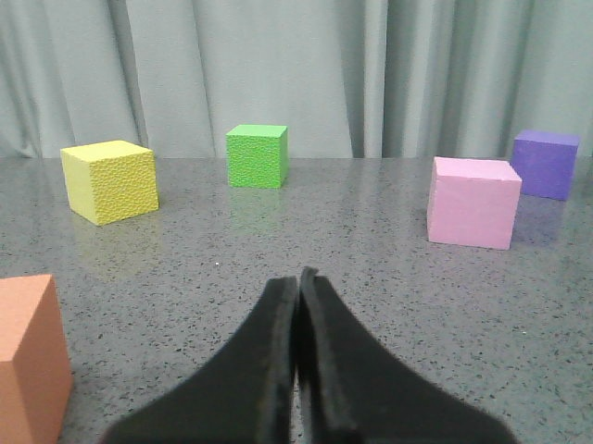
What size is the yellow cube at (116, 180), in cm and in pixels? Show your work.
Physical size: about 8.5 cm
Edge pixels: (66, 189), (156, 174)
Apparent size = sqrt((156 - 66)^2 + (189 - 174)^2) = 91 px
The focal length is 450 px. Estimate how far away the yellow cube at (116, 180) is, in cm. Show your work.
Distance from the camera = focal length * physical size / apparent size = 450 * 8.5 / 91 = 42.0 cm
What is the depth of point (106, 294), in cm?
30.1
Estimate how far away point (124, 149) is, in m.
0.43
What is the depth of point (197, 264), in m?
0.34
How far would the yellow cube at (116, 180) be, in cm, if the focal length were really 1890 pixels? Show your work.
Distance from the camera = focal length * physical size / apparent size = 1890 * 8.5 / 91 = 176.5 cm
